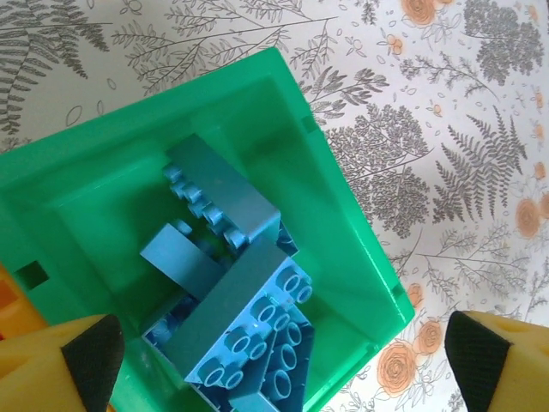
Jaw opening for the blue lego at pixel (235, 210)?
0.027 m
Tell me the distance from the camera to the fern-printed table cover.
0.286 m
